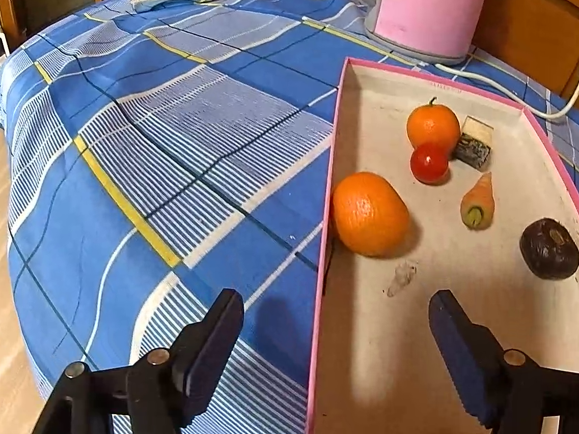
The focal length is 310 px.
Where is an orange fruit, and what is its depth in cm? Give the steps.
Location: (369, 215)
Opposite edges: (342, 179), (392, 249)
Apparent size = √((392 − 342)² + (249 − 179)²) = 86 px
True size ≈ 4.0 cm
Depth = focal length × true size ÷ apparent size = 310 × 4.0 ÷ 86 = 14.4 cm
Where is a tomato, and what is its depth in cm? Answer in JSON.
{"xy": [429, 158], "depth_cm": 18.9}
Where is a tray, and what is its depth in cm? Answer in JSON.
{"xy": [384, 413], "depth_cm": 11.3}
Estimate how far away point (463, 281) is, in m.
0.161
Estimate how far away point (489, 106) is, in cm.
26.2
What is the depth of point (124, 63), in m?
0.265
